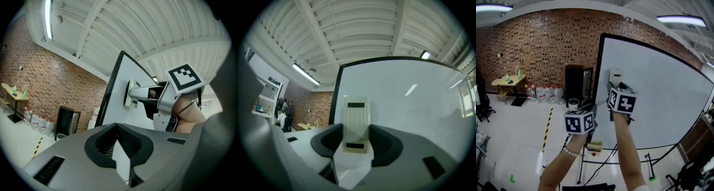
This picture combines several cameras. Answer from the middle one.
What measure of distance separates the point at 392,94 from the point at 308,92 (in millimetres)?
4055

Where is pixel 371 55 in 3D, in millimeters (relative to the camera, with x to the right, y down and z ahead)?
(408, -1032, 1298)

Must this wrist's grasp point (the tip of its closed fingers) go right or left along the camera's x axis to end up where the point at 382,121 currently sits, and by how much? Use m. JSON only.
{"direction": "right", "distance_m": 0.068}

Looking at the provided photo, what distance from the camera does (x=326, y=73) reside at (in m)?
2.043

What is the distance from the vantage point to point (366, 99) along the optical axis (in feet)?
0.348

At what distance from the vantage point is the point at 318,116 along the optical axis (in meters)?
2.219

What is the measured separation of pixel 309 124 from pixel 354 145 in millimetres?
3390

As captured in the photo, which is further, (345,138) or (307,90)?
(307,90)

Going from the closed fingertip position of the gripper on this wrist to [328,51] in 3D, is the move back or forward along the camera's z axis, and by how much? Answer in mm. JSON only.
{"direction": "forward", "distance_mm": 985}

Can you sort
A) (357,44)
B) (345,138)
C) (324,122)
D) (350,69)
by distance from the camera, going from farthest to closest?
(324,122), (357,44), (350,69), (345,138)

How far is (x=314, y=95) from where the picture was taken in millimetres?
2670

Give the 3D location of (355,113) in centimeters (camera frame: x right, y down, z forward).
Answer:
(-0.1, 3.4, 10.1)

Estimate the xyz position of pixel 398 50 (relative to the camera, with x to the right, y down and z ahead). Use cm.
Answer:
(108.4, -110.2, 99.8)

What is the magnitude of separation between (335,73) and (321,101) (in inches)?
60.25

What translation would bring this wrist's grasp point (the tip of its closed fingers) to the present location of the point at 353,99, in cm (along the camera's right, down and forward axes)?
(0.3, -4.4, 0.1)

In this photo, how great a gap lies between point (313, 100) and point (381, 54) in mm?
3513

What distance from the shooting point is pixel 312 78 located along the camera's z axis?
1.640 m

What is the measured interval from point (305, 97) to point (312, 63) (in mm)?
2335

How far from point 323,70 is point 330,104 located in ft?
4.717

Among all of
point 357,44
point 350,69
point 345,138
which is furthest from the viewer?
point 357,44

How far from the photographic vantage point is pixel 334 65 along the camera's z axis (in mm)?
1460

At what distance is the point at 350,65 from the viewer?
183 millimetres

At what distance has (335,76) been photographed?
89.85 inches

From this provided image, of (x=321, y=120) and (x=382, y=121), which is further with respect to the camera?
(x=321, y=120)

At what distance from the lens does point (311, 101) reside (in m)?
2.553

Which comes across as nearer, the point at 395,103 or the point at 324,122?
the point at 395,103

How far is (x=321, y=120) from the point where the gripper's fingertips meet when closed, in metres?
2.762
